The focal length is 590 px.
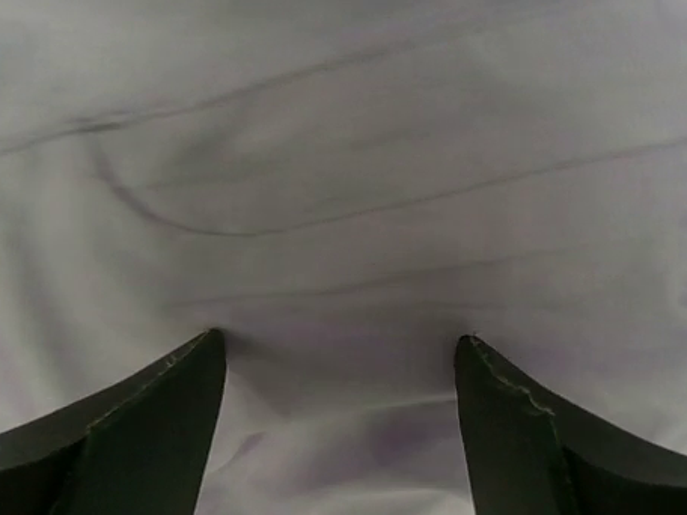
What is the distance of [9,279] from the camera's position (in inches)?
6.19

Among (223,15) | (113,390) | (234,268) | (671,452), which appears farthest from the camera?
(234,268)

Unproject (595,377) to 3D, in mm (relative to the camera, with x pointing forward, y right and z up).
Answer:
(170, 75, -35)

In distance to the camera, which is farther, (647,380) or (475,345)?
(647,380)

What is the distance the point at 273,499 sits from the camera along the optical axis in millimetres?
195

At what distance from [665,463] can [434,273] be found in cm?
9.0

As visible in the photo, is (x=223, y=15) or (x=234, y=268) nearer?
(x=223, y=15)

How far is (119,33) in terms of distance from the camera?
0.425 ft

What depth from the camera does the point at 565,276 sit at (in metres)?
0.155

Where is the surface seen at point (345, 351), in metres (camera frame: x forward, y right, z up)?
(0.166, 0.001, -0.027)

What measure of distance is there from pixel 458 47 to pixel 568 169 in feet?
0.131

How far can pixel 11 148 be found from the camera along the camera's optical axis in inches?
5.56

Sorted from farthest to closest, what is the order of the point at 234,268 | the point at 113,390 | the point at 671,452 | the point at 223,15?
1. the point at 234,268
2. the point at 223,15
3. the point at 113,390
4. the point at 671,452

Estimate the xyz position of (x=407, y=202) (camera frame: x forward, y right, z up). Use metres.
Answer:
(0.146, 0.016, 0.013)

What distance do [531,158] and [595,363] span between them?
0.221 feet

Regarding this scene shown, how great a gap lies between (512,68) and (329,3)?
42 millimetres

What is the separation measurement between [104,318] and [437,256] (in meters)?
0.092

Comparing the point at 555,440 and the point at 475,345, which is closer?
the point at 555,440

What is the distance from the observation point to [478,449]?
4.62 inches

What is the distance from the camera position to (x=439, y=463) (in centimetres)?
18.6

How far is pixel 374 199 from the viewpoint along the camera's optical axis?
0.146 metres

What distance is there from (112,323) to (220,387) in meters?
0.041

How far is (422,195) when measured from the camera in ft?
0.476
